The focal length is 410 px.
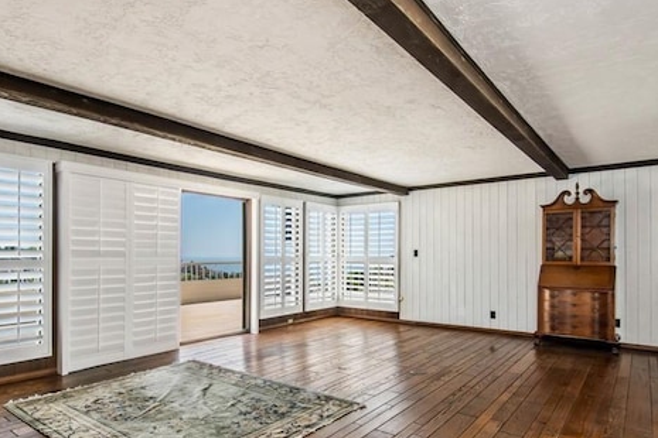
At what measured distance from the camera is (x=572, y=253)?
206 inches

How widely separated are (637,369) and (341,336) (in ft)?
11.7

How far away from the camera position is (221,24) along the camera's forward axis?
221cm

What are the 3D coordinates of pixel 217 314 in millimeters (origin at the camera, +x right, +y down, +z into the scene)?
(-2159, 1879, 8026)

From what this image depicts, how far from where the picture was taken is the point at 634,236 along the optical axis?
16.6 feet

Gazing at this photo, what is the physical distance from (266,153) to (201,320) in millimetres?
4145

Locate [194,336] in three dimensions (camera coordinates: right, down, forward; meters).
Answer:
(-1.92, 1.72, 5.93)

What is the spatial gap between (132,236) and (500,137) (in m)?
4.20

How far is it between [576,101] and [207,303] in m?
8.70

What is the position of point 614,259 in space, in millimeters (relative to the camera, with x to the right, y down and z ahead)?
(3649, 519, 5039)

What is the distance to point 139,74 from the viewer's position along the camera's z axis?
9.24ft

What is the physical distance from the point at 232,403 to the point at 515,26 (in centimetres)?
327

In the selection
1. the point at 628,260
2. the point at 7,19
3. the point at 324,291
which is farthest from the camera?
the point at 324,291

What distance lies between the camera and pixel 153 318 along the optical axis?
5019mm

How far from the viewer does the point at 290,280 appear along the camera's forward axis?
697 centimetres

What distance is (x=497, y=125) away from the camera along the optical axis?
3277mm

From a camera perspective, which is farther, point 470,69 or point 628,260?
point 628,260

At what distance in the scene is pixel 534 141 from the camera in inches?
153

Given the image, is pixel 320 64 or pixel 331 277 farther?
pixel 331 277

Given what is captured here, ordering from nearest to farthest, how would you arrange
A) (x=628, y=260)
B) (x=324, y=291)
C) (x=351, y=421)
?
(x=351, y=421), (x=628, y=260), (x=324, y=291)

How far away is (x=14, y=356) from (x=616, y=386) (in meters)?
5.70

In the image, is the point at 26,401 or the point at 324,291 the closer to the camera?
the point at 26,401

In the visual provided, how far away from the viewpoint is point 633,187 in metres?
5.13
